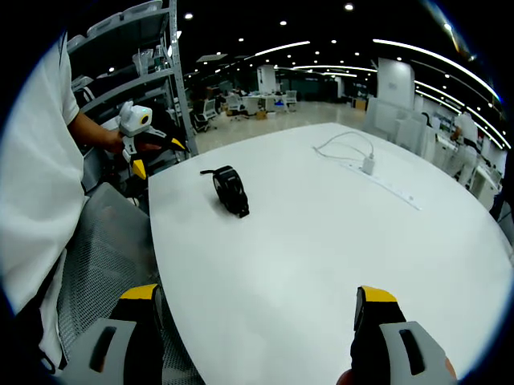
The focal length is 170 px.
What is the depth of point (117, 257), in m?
0.207
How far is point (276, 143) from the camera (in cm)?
67.2
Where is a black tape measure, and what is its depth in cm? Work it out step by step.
Position in the image: (229, 188)
Edge pixels: (216, 169), (248, 213)
Size in the image = √((248 - 216)² + (213 - 169)²) = 54 px
Actual size ≈ 11.4 cm
Distance = focal length · actual size / size in the image = 170 · 11.4 / 54 = 35.9 cm
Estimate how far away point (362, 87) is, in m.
3.766
